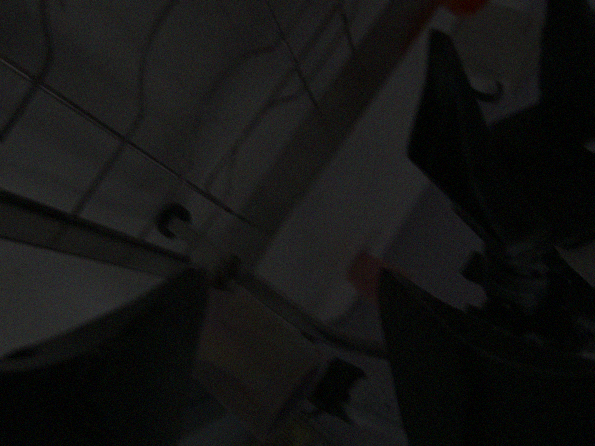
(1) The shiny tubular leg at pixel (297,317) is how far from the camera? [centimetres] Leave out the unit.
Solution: 21
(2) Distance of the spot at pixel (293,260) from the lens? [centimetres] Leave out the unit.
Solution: 48
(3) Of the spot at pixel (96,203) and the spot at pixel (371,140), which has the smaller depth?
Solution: spot at pixel (96,203)
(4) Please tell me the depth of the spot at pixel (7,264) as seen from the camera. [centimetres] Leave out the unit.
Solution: 19
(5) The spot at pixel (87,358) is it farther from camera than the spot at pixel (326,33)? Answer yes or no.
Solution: No
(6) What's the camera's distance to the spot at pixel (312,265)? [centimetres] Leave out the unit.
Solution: 55
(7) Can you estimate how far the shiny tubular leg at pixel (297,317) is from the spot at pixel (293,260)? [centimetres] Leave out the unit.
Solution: 27
